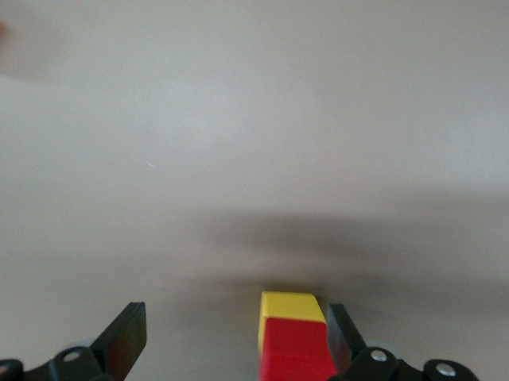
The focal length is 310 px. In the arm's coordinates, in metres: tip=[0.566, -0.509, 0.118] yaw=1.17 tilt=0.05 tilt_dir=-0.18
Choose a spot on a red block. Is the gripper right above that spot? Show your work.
Red block: at (296, 355)
Going straight down, the gripper lands at: (244, 242)
Error right in the image ≈ 0.036 m
Error up in the image ≈ -0.055 m
Image right, in the arm's axes = (cos(yaw), sin(yaw)) = (cos(1.17), sin(1.17)) = (0.390, 0.921)
Image up, in the arm's axes = (-sin(yaw), cos(yaw)) = (-0.921, 0.390)
Move = error right × image right + error up × image up = 0.036 × (0.390, 0.921) + (-0.055) × (-0.921, 0.390) = (0.065, 0.012) m
New position = tip + move = (0.566, -0.509) + (0.065, 0.012) = (0.631, -0.497) m
Distance to move = √(0.065² + 0.012²) = 0.066 m
Lined up (within 0.02 m)? 0.066 ≥ 0.02, so no
